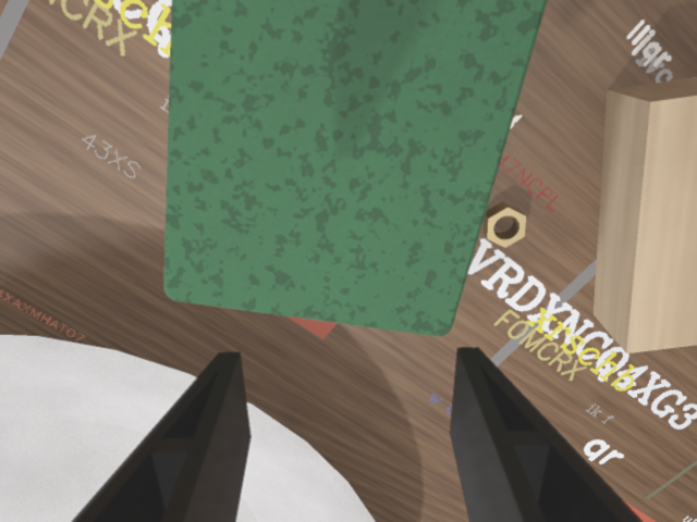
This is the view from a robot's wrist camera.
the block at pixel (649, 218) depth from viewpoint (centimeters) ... 12.1
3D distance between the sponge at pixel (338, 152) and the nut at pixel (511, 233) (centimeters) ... 5.7
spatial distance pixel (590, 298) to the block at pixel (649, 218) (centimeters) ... 3.7
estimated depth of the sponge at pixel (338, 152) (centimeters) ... 10.7
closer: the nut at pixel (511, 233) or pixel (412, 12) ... pixel (412, 12)
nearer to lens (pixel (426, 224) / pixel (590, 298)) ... pixel (426, 224)
